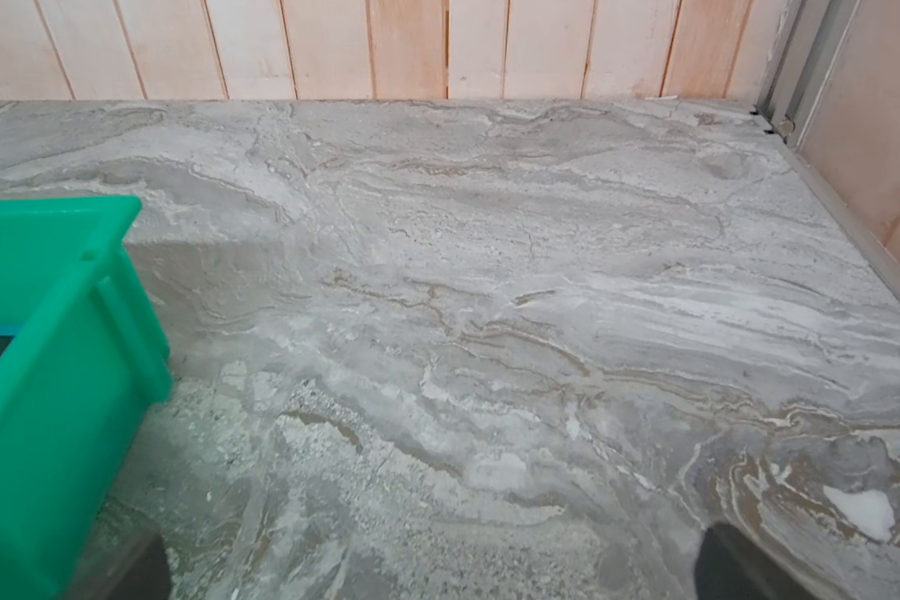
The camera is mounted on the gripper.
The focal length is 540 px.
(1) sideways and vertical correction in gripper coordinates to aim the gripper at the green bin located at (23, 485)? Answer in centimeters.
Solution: It's 12.2 centimeters to the left and 4.2 centimeters down in the gripper's frame.
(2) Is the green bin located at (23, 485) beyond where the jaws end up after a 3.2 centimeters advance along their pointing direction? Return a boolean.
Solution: True
